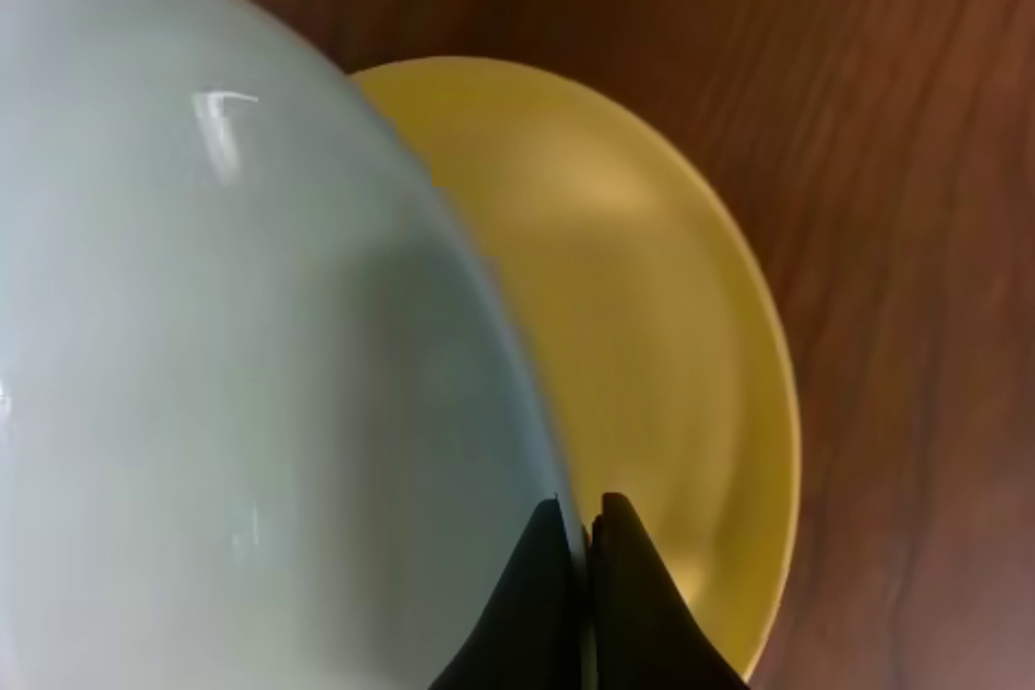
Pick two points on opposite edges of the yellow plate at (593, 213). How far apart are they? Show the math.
Physical span ≈ 13.4 cm
Edge pixels: (498, 61), (778, 597)
Apparent span = √((778 - 498)² + (597 - 61)²) = 605 px
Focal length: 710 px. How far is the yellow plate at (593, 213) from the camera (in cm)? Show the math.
Distance from the camera = focal length · physical span / apparent span = 710 · 13.4 / 605 = 15.7 cm
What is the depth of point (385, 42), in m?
0.208
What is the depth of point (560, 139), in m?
0.169
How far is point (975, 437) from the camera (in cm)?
14.0
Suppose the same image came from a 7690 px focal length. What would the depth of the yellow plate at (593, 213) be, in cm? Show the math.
Distance from the camera = focal length · physical span / apparent span = 7690 · 13.4 / 605 = 170.3 cm
